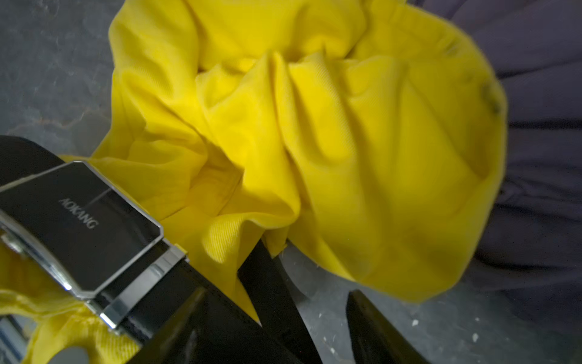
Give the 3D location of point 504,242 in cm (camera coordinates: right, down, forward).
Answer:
(14.8, 3.7, 13.4)

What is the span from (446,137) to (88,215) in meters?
0.198

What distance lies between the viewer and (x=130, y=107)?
0.596 ft

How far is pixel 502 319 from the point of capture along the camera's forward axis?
0.180 metres

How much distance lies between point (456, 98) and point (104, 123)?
337mm

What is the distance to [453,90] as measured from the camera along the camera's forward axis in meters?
0.126

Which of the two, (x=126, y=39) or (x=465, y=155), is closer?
(x=465, y=155)

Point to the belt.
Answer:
(271, 277)

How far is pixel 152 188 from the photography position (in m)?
0.147

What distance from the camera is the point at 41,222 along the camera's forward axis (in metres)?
0.088

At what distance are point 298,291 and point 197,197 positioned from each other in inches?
5.08

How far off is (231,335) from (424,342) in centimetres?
19.7

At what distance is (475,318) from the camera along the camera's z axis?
0.182 m

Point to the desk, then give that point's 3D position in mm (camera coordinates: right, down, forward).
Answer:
[47, 47], at (-297, -160, 259)

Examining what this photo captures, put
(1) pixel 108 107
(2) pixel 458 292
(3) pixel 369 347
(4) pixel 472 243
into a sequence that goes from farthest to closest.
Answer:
1. (1) pixel 108 107
2. (2) pixel 458 292
3. (4) pixel 472 243
4. (3) pixel 369 347

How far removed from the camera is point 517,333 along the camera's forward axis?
178mm

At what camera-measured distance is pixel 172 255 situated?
9.6cm

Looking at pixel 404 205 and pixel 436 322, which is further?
pixel 436 322

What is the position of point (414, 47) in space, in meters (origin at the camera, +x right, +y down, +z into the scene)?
(0.101, -0.095, 0.153)
